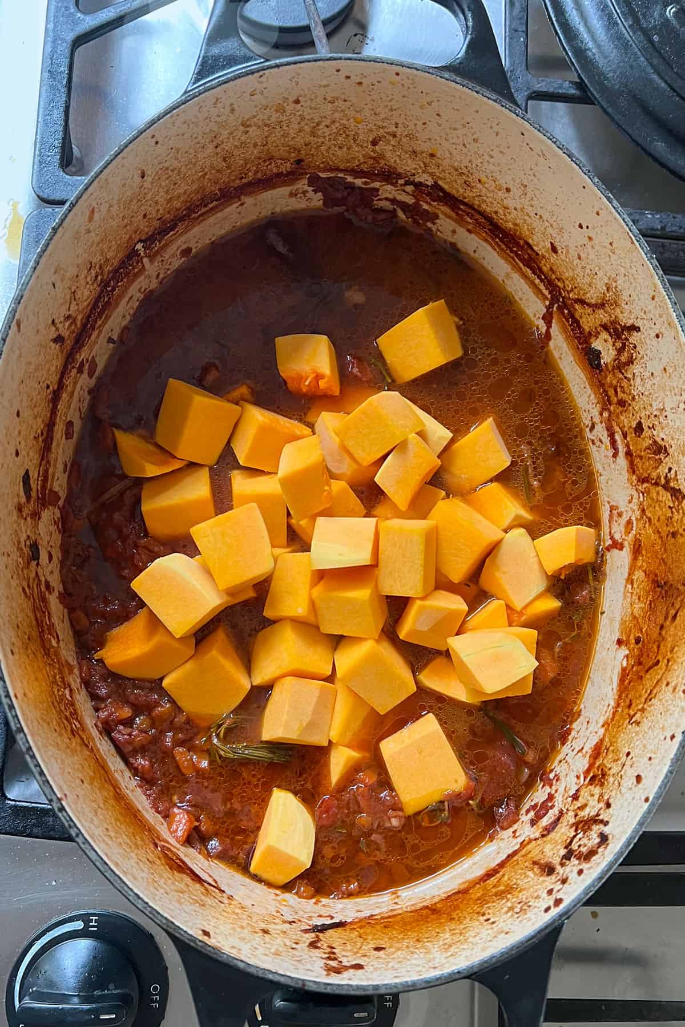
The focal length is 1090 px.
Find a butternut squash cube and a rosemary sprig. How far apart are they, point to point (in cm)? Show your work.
Butternut squash cube: pixel (209, 680), depth ≈ 38.0 cm
Rosemary sprig: pixel (242, 747), depth ≈ 38.4 cm
Difference in the image plane ≈ 2.7 cm
Depth difference = 38.4 - 38.0 = 0.4 cm
Distance = sqrt(difference in the image plane^2 + depth difference^2) = sqrt(2.7^2 + 0.4^2) = 2.7 cm
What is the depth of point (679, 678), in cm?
36.4
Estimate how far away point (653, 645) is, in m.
0.383
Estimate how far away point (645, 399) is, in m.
0.387
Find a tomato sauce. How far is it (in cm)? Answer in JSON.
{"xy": [462, 393], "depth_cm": 40.9}
